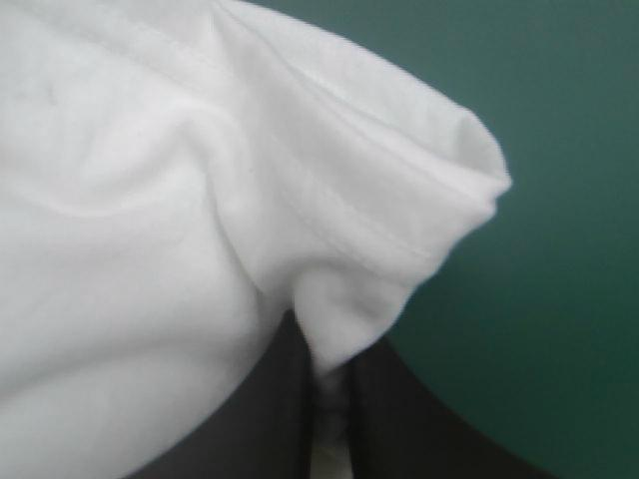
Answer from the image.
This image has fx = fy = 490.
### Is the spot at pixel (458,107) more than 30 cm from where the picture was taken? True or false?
False

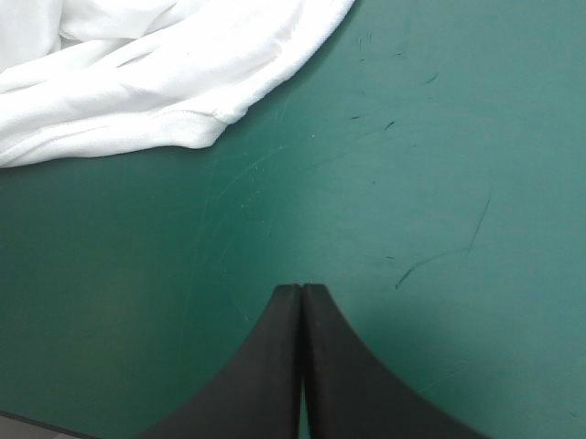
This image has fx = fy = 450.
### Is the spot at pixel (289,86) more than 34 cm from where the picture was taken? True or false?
False

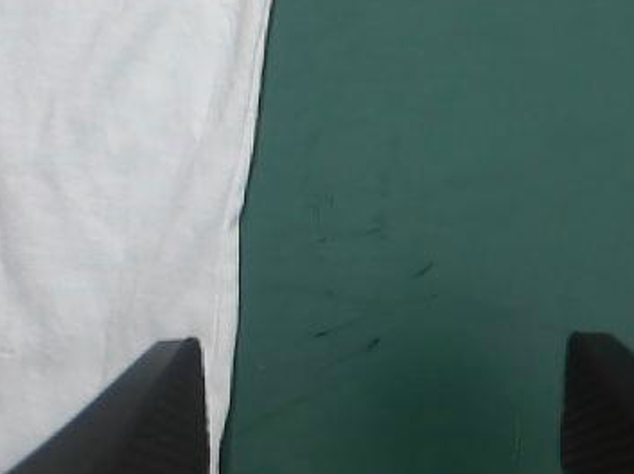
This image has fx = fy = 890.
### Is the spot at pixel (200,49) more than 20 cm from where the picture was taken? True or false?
True

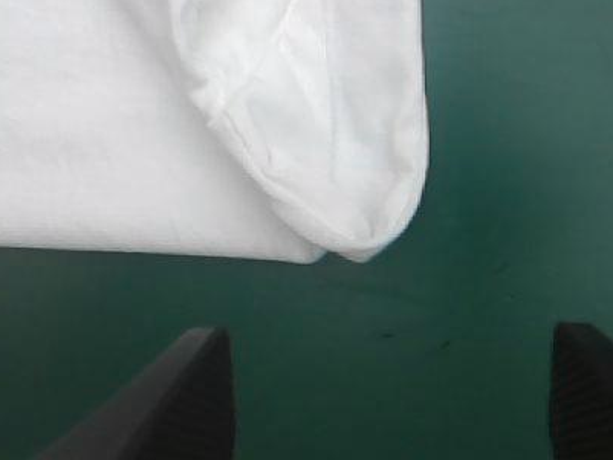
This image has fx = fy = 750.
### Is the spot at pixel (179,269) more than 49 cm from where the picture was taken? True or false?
False

